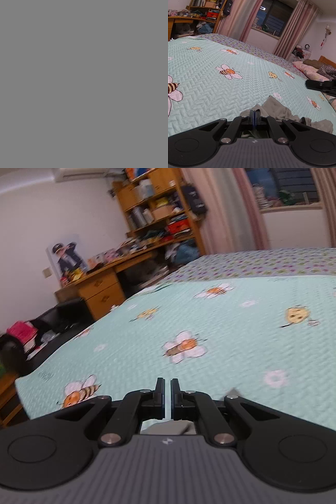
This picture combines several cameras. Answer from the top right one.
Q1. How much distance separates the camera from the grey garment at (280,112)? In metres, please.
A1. 0.298 m

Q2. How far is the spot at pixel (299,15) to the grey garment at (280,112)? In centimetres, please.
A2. 280.8 cm

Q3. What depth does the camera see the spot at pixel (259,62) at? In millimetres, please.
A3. 811 mm

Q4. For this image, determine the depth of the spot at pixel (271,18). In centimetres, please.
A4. 264.2 cm

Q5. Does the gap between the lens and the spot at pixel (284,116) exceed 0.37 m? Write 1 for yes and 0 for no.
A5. 0

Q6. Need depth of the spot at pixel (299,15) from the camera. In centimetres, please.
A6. 190.4 cm

